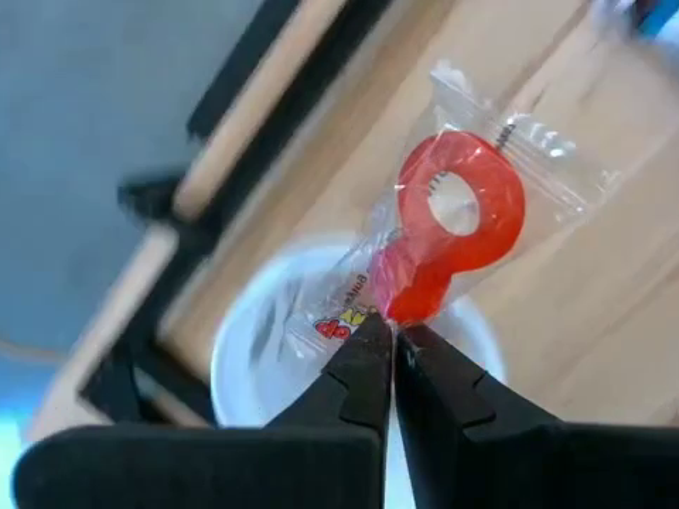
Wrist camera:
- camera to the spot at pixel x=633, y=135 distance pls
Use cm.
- 27.4 cm
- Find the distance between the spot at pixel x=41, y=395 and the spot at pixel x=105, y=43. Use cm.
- 112.2 cm
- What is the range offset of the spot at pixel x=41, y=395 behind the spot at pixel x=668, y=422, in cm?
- 120.0 cm
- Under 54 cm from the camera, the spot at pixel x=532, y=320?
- yes
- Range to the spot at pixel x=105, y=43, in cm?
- 118.6 cm
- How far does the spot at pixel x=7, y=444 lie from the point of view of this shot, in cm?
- 159.5 cm
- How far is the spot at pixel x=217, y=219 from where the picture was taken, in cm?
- 32.1 cm
